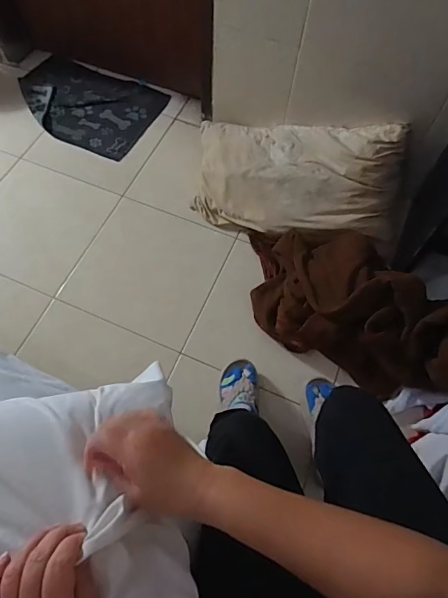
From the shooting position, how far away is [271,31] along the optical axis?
1.09m

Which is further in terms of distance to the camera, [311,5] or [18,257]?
[18,257]

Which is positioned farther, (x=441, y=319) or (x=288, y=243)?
(x=288, y=243)

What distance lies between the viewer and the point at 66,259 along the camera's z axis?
4.221ft

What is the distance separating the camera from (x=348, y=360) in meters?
1.12

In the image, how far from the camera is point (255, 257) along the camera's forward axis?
4.153 feet

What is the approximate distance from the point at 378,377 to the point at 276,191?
57.0 cm

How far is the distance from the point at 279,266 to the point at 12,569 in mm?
989

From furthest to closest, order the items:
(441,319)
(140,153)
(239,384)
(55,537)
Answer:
1. (140,153)
2. (239,384)
3. (441,319)
4. (55,537)

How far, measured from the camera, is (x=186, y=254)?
1302 millimetres

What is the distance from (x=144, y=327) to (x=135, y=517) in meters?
0.85

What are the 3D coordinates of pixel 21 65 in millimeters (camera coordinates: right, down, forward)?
(-783, -900, 1594)

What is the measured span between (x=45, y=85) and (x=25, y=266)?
2.407ft

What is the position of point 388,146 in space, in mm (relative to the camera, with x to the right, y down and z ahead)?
(444, -415, 1165)

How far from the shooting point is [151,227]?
4.389ft

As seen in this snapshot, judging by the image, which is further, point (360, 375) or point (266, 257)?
point (266, 257)

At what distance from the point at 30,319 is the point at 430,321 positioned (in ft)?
3.30

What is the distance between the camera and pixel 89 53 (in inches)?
61.25

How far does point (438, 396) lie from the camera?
1.08 m

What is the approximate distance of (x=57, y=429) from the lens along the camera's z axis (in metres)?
0.44

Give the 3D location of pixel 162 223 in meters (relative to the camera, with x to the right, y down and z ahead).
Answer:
(-0.192, -0.239, 1.342)

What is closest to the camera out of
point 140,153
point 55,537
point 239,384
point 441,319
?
point 55,537

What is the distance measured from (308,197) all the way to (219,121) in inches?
16.35
